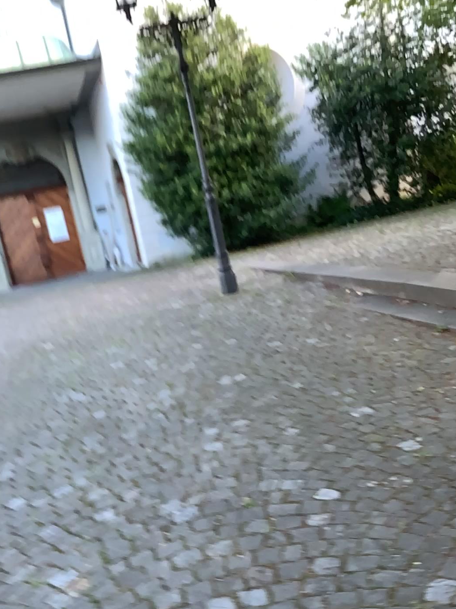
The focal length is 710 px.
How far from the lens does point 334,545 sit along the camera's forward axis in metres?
2.35

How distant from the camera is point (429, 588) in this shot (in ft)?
6.65

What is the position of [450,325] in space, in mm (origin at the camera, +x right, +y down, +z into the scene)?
(1467, 139, 4710)

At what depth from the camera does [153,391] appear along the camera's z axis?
14.6 feet

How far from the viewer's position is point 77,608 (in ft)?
7.37

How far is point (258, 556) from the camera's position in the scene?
2.37 m

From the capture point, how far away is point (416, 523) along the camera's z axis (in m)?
2.40

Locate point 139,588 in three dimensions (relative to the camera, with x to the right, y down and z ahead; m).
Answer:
(-0.29, 0.94, 2.29)

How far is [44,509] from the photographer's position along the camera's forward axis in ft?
9.92

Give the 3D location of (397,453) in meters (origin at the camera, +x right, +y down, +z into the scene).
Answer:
(0.72, 0.63, 2.99)

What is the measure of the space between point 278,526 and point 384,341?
2.38m

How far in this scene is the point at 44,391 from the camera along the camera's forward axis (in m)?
4.93

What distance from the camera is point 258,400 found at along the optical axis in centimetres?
395
